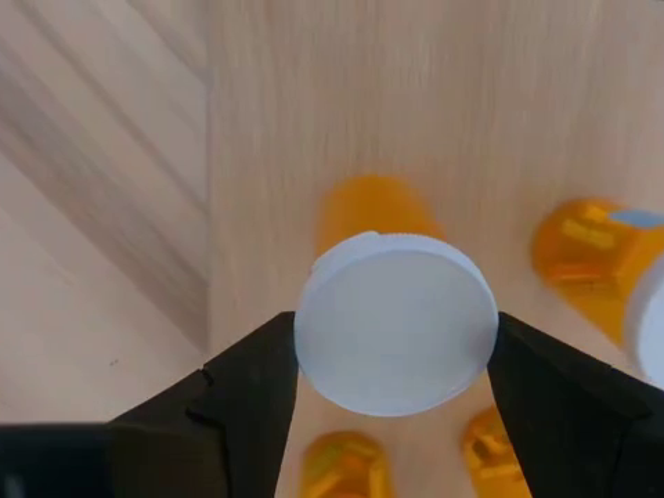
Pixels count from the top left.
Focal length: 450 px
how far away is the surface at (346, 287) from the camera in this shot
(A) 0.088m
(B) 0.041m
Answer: (A) 0.088m
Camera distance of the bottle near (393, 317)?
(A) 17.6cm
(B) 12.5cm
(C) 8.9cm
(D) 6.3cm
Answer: (C) 8.9cm
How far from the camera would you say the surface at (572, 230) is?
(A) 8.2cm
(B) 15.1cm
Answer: (B) 15.1cm
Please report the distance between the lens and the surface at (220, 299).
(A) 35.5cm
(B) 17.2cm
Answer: (B) 17.2cm
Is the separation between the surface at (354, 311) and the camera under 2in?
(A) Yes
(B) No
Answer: (B) No
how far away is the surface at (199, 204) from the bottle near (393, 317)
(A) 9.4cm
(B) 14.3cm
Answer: (B) 14.3cm
